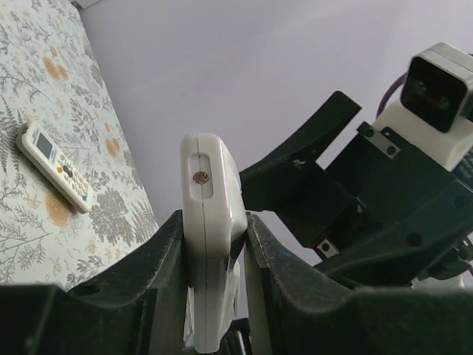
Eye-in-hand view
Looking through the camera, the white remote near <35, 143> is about 42.6 cm away.
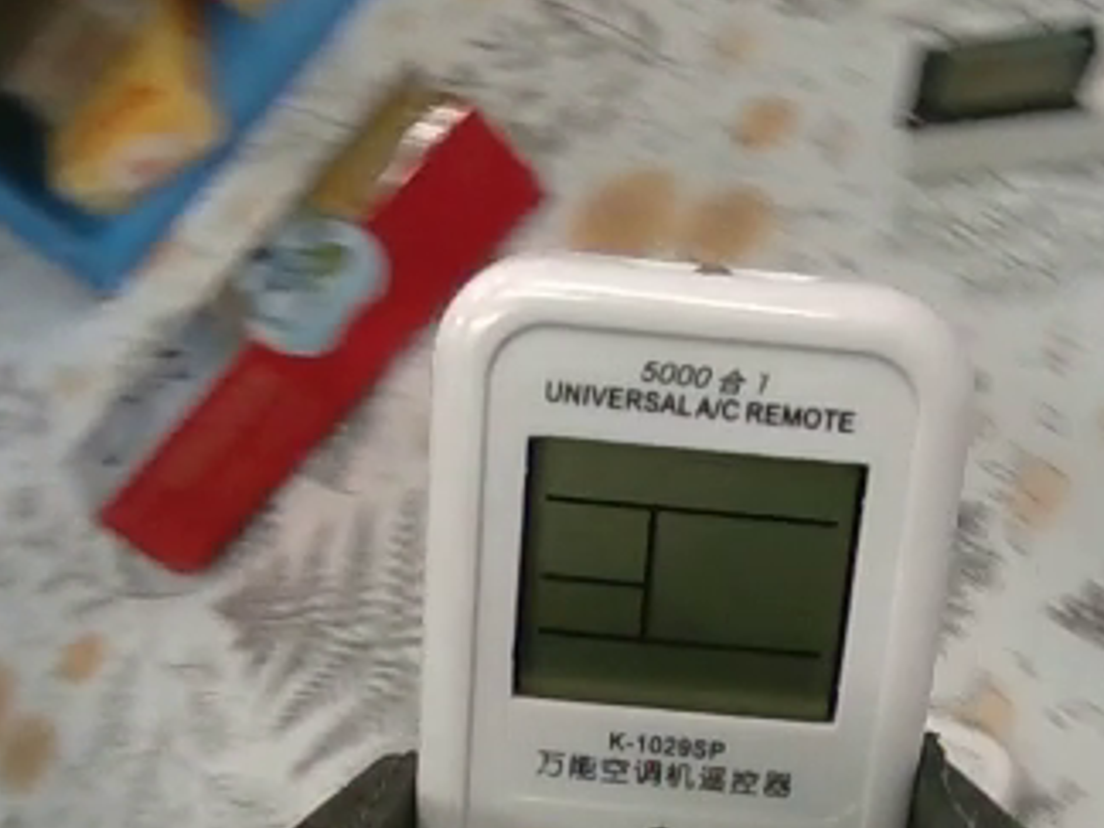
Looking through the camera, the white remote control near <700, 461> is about 11.9 cm away.
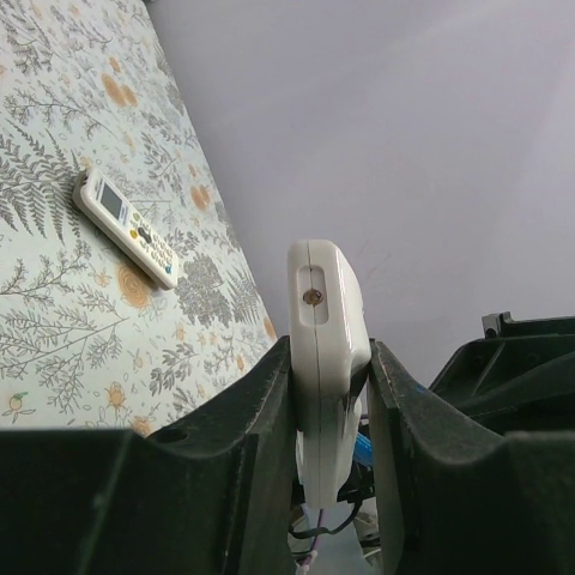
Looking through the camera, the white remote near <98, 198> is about 39.4 cm away.
